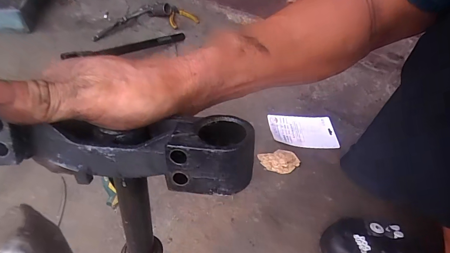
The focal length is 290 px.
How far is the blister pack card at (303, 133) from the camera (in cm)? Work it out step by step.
Edge pixels: (270, 130), (335, 133)
True size ~ 16.2 cm
Size in pixels = sqrt((335 - 270)**2 + (133 - 130)**2) = 65 px
Depth = focal length * true size / size in pixels = 290 * 16.2 / 65 = 72.3 cm
